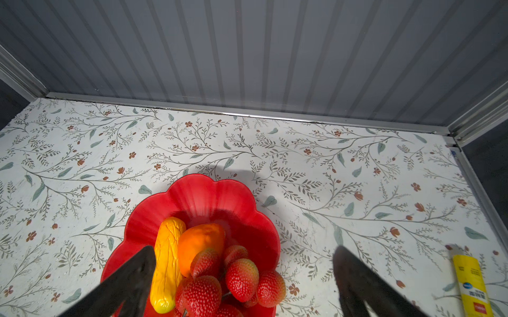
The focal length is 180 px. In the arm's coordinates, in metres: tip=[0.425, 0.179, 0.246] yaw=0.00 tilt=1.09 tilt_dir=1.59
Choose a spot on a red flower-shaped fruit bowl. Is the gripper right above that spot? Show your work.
Red flower-shaped fruit bowl: pixel (200, 200)
Going straight down, the gripper lands at: (247, 274)
Offset right in the picture ≈ -0.089 m
Offset up in the picture ≈ 0.115 m
Picture right, in the arm's axes = (cos(yaw), sin(yaw)) = (cos(0.00), sin(0.00)) = (1.000, 0.000)
Picture up, in the arm's axes = (-sin(yaw), cos(yaw)) = (0.000, 1.000)
Move = offset right · picture right + offset up · picture up = -0.089 · (1.000, 0.000) + 0.115 · (0.000, 1.000) = (-0.089, 0.115) m
Goal = tip + move = (0.425, 0.179) + (-0.089, 0.115) = (0.336, 0.294) m
Distance to move = √((-0.089)² + 0.115²) = 0.145 m
Lined up (within 0.02 m)? 0.145 ≥ 0.02, so no
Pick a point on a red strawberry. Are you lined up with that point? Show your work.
Red strawberry: pixel (242, 274)
Going straight down, the gripper lands at: (247, 274)
Offset right in the picture ≈ -0.006 m
Offset up in the picture ≈ 0.000 m
Picture right, in the arm's axes = (cos(yaw), sin(yaw)) = (cos(0.00), sin(0.00)) = (1.000, 0.000)
Picture up, in the arm's axes = (-sin(yaw), cos(yaw)) = (0.000, 1.000)
Move = offset right · picture right + offset up · picture up = -0.006 · (1.000, 0.000) + 0.000 · (0.000, 1.000) = (-0.006, 0.000) m
Goal = tip + move = (0.425, 0.179) + (-0.006, 0.000) = (0.419, 0.179) m
Distance to move = √((-0.006)² + 0.000²) = 0.006 m
Lined up (within 0.02 m)? 0.006 < 0.02, so yes
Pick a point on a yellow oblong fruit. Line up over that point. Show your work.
Yellow oblong fruit: pixel (168, 276)
Going straight down, the gripper lands at: (247, 274)
Offset right in the picture ≈ -0.114 m
Offset up in the picture ≈ 0.002 m
Picture right, in the arm's axes = (cos(yaw), sin(yaw)) = (cos(0.00), sin(0.00)) = (1.000, 0.000)
Picture up, in the arm's axes = (-sin(yaw), cos(yaw)) = (0.000, 1.000)
Move = offset right · picture right + offset up · picture up = -0.114 · (1.000, 0.000) + 0.002 · (0.000, 1.000) = (-0.114, 0.002) m
Goal = tip + move = (0.425, 0.179) + (-0.114, 0.002) = (0.311, 0.181) m
Distance to move = √((-0.114)² + 0.002²) = 0.114 m
Already lined up (within 0.02 m)? 0.114 ≥ 0.02, so no
